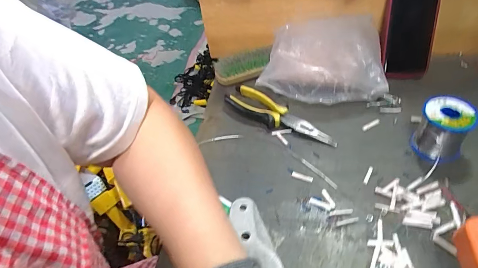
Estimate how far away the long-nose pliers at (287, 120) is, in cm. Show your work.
Opposite edges: (239, 87), (334, 147)
Physical size parallel to the image plane ≈ 17.6 cm
Apparent size = √((334 − 239)² + (147 − 87)²) = 112 px
Focal length ≈ 300 px
Distance = focal length × physical size ÷ apparent size = 300 × 17.6 ÷ 112 = 47.1 cm
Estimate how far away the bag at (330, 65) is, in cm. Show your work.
Opposite edges: (255, 81), (388, 82)
Physical size parallel to the image plane ≈ 22.5 cm
Apparent size = √((388 − 255)² + (82 − 81)²) = 133 px
Distance = focal length × physical size ÷ apparent size = 300 × 22.5 ÷ 133 = 50.8 cm
